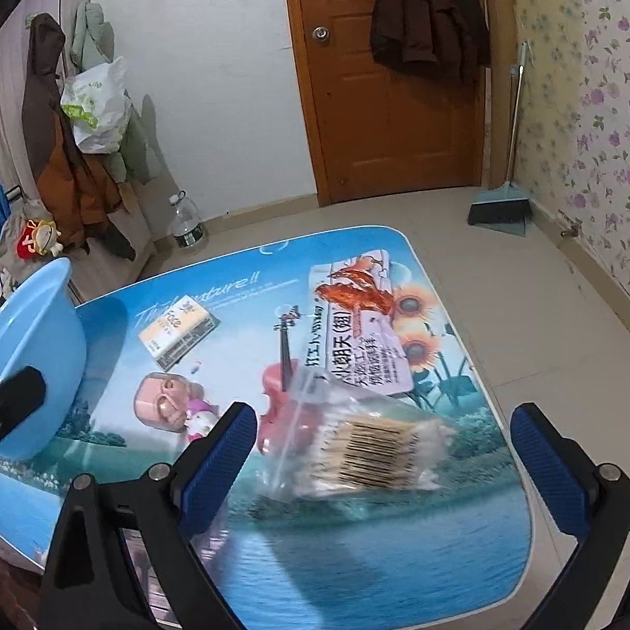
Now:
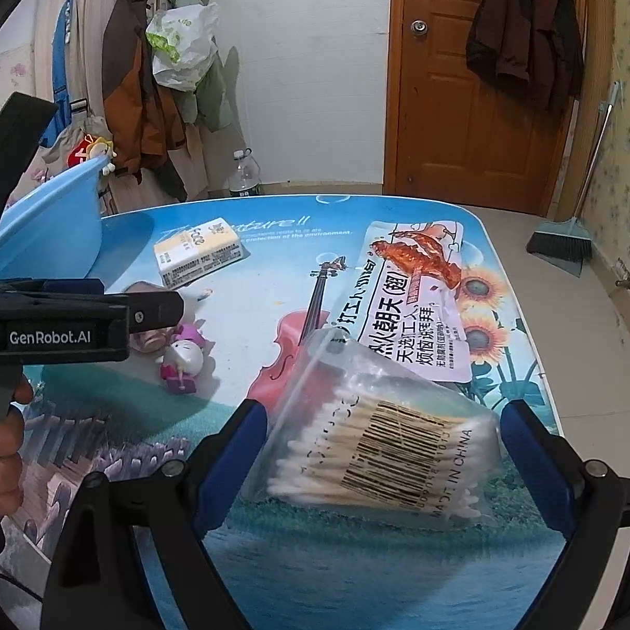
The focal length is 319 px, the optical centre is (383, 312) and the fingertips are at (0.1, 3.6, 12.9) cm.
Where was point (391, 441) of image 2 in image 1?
[365, 449]
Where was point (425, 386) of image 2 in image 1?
[382, 402]
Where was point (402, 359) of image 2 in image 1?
[359, 384]
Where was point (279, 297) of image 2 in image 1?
[255, 355]
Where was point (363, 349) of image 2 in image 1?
[331, 384]
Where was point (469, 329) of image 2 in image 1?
[407, 344]
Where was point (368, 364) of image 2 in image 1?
[339, 395]
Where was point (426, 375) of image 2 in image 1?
[380, 391]
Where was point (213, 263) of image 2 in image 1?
[193, 338]
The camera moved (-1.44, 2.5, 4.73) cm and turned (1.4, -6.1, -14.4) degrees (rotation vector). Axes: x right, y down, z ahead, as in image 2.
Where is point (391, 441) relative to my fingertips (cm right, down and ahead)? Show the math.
Same point in image 1: (365, 449)
Lens distortion: too large to triangulate
Depth: about 9.9 cm
Right of the camera: about 0.3 cm
Down from the camera: about 4.3 cm
From the fingertips = (right, down, depth) - fingertips = (0.3, 4.3, 9.9) - (0.1, 3.6, 12.9) = (0.2, 0.7, -3.0) cm
Between the fingers? maybe
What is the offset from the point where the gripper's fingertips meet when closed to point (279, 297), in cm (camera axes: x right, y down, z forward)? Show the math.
Same point in image 1: (255, 355)
Lens distortion: small
Without the rotation = (255, 355) rotated by (-1.4, 6.1, 14.4) degrees = (285, 333)
Disparity in y = 333 - 297 = 36 px
Pixels from centre = 333 - 312 = 21 px
Depth = (focal length * move down - pixels from centre * move ahead) / disparity = (319 * 2.5 - 21 * 4.73) / 36 = (797.5 - 99.33) / 36 = 698.17 / 36 = 19.4 cm
Right of the camera: about -6.5 cm
Down from the camera: about -1.0 cm
From the fingertips = (right, down, depth) - fingertips = (-6.5, -1.0, 19.4) - (0.1, 3.6, 12.9) = (-6.6, -4.6, 6.5) cm
Between the fingers? no
